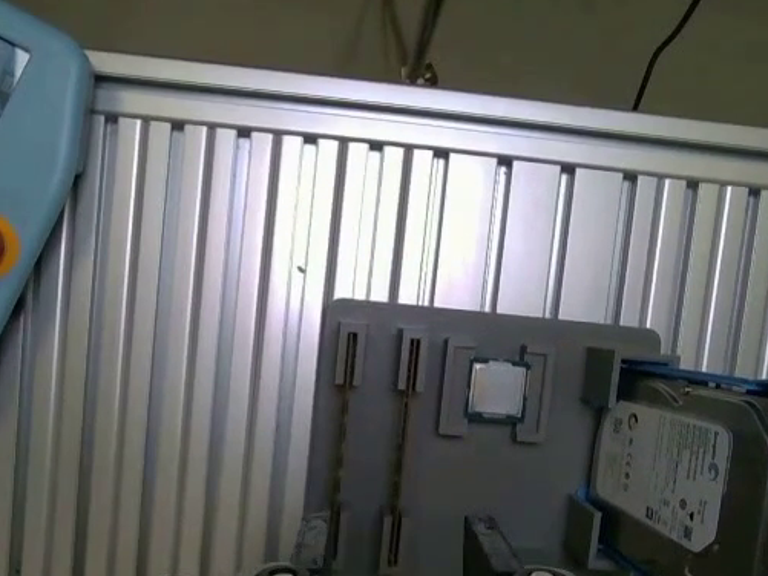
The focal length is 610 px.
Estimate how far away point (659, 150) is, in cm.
37.0
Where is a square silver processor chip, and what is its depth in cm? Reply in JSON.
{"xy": [497, 382], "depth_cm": 35.9}
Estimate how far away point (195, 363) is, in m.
0.373
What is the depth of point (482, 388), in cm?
35.9
